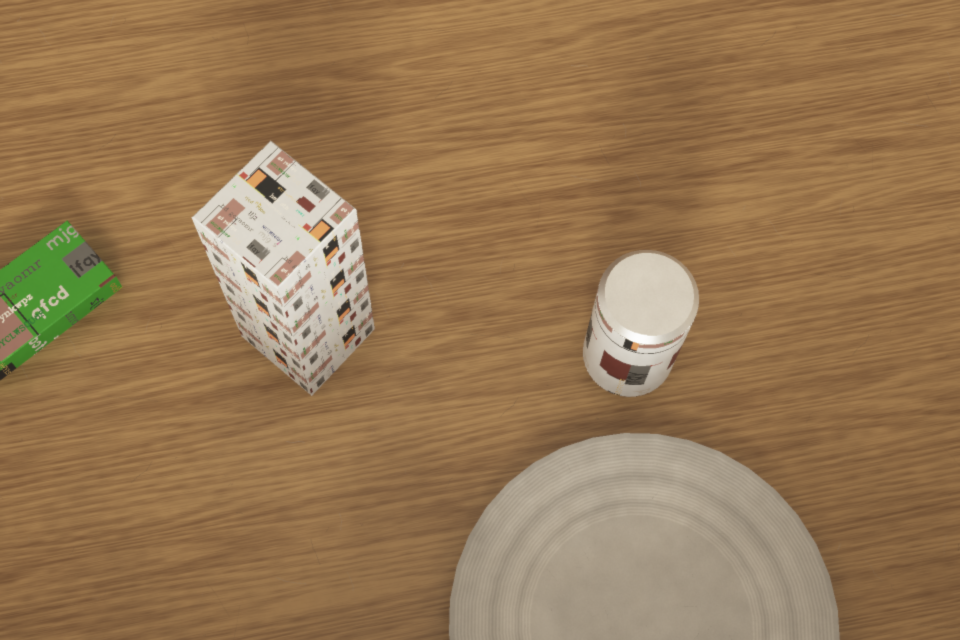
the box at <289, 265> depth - 813 mm
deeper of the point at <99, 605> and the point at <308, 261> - the point at <99, 605>
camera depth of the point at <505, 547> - 954 mm
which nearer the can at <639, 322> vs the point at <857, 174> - the can at <639, 322>
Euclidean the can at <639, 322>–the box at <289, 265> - 232 mm
